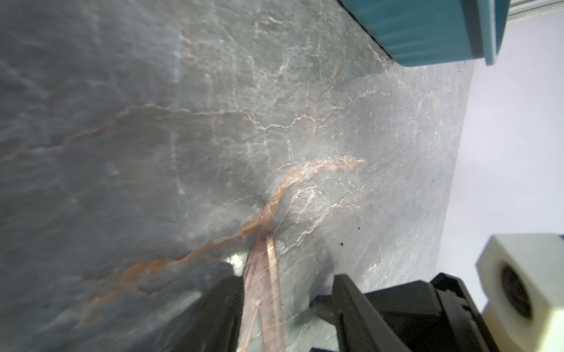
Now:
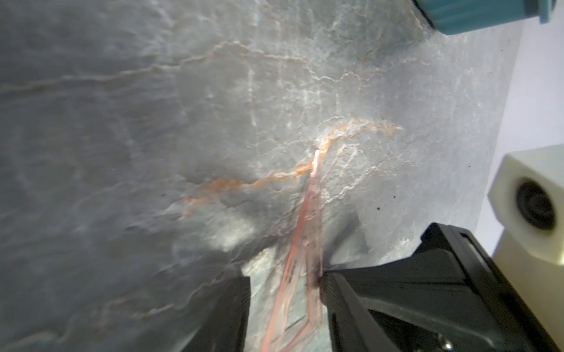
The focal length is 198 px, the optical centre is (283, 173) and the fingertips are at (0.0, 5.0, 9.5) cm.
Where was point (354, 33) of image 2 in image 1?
[306, 75]
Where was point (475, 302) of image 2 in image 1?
out of view
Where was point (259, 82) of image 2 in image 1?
[185, 145]
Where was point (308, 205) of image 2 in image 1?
[258, 263]
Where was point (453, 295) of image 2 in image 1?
out of view
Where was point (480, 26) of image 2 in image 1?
[435, 62]
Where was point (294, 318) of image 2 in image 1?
out of view
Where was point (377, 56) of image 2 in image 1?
[333, 94]
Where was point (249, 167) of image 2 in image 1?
[178, 242]
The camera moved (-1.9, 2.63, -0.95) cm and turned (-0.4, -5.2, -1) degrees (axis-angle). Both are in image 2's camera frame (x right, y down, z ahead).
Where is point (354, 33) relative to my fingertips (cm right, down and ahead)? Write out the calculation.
In image 1: (306, 75)
Lens distortion: small
Corrected for the turn = (306, 75) rotated by (0.4, 5.2, 1) degrees = (326, 72)
Disparity in y = 72 - 33 = 39 px
Pixels from centre = 72 - 173 = -101 px
Depth = (focal length * move down - pixels from centre * move ahead) / disparity = (198 * 2.63 - (-101) * (-0.95)) / 39 = (520.74 - 95.95) / 39 = 424.79 / 39 = 10.9 cm
Right of the camera ≈ 3.9 cm
Down from the camera ≈ -7.2 cm
From the fingertips = (right, down, depth) - fingertips = (3.9, -7.2, 10.9) - (0.0, 5.0, 9.5) = (3.9, -12.2, 1.4) cm
Is that point where the fingertips would close? no
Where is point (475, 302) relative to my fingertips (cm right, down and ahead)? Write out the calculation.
In image 1: out of view, so can't triangulate
Depth by eye ≈ 9.2 cm
Right of the camera ≈ 9.0 cm
Down from the camera ≈ 5.7 cm
From the fingertips = (right, down, depth) - fingertips = (9.0, 5.7, 9.2) - (0.0, 5.0, 9.5) = (9.0, 0.7, -0.3) cm
Is that point where the fingertips would close? no
